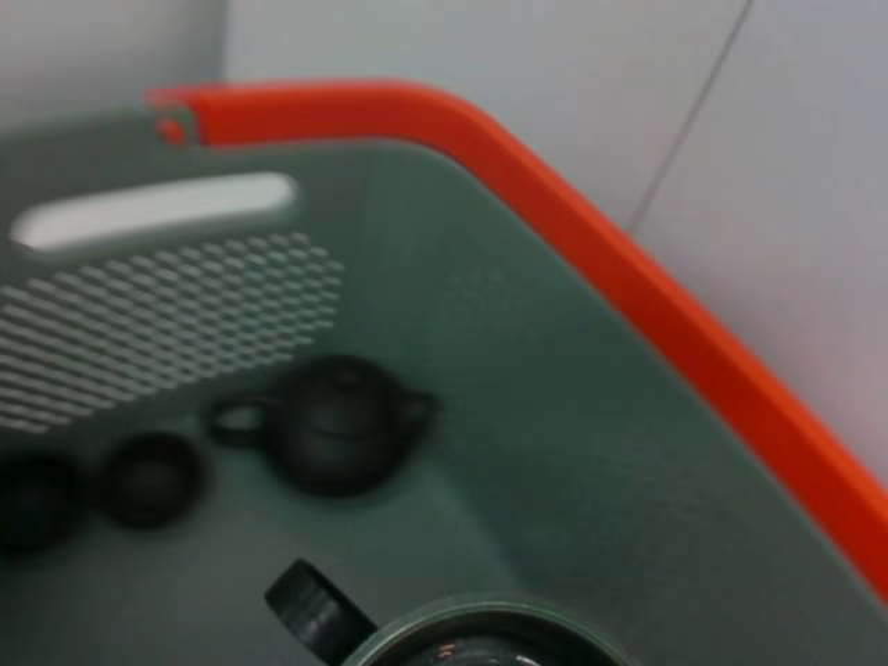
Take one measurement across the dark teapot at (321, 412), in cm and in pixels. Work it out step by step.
Real size ≈ 6.9 cm
Opposite edges: (284, 476), (354, 357)
Size in the image = √((354 - 284)² + (476 - 357)²) = 138 px
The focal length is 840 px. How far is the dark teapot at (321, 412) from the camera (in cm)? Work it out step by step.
Distance from the camera = focal length · real size / size in the image = 840 · 6.9 / 138 = 42.0 cm
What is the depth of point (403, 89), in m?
0.360
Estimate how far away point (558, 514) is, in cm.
38.6
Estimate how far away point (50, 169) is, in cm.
30.0
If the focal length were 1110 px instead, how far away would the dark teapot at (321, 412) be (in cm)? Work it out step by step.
Distance from the camera = focal length · real size / size in the image = 1110 · 6.9 / 138 = 55.5 cm
